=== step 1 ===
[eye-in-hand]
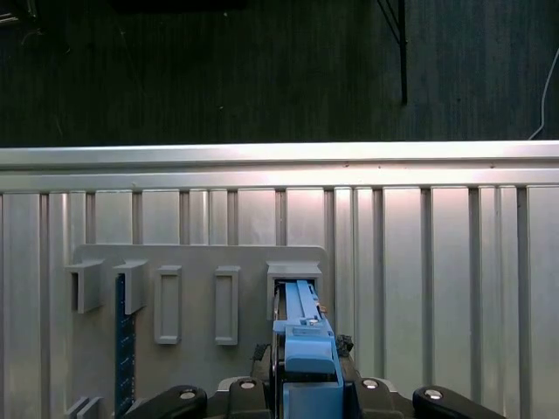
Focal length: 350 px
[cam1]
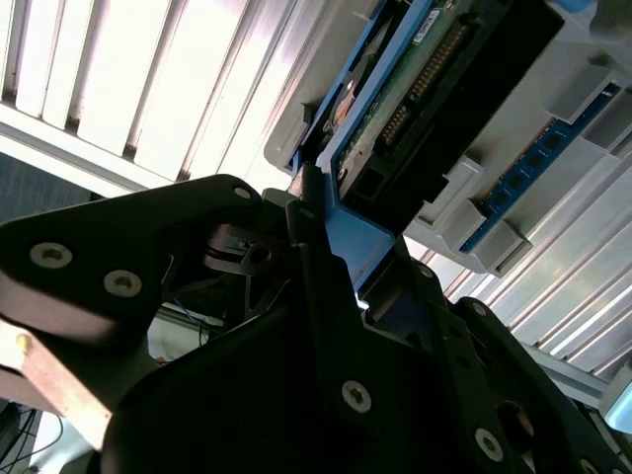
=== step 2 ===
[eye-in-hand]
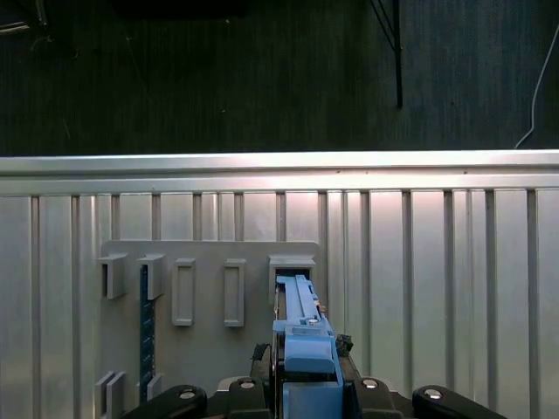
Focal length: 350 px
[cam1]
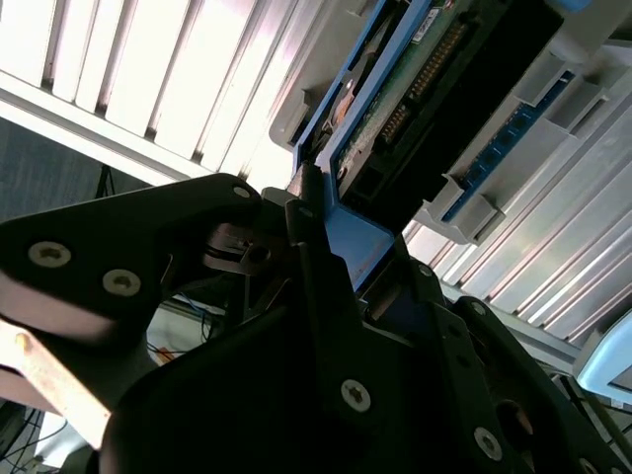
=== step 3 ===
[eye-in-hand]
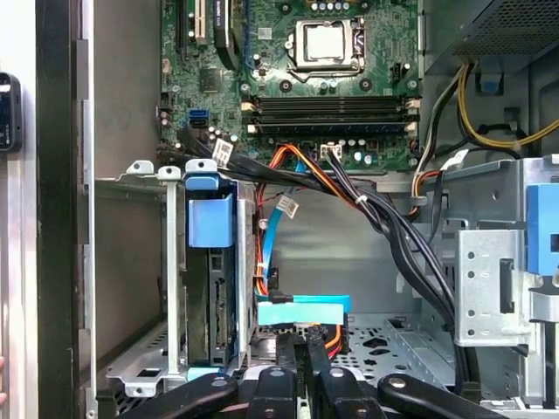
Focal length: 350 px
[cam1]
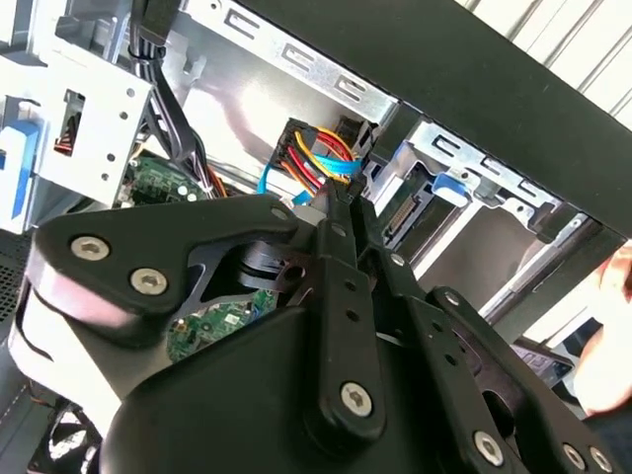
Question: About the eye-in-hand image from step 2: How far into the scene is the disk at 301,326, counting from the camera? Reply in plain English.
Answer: The range from the camera to the disk at 301,326 is 14.1 centimeters.

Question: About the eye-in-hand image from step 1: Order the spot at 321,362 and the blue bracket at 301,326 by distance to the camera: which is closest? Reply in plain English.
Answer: From the camera's viewpoint, the closer of the spot at 321,362 and the blue bracket at 301,326 is the spot at 321,362.

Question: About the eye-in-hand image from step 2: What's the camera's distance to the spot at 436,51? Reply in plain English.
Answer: The distance from the camera to the spot at 436,51 is 116.2 centimeters.

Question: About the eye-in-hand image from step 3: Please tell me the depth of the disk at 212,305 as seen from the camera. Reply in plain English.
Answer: The disk at 212,305 lies at roughly 19.2 centimeters from the camera.

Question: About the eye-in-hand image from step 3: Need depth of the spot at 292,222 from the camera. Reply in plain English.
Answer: The distance from the camera to the spot at 292,222 is 34.3 centimeters.

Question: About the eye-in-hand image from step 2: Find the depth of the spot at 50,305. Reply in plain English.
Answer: The spot at 50,305 sits 32.8 centimeters from the camera.

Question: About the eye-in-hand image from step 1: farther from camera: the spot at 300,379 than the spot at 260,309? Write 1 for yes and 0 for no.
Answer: 0

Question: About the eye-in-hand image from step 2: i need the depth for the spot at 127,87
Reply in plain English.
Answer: Relative to the camera, the spot at 127,87 sits at a depth of 115.5 centimeters.

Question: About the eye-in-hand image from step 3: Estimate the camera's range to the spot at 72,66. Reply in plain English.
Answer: The picture puts the spot at 72,66 at a depth of 17.6 centimeters.

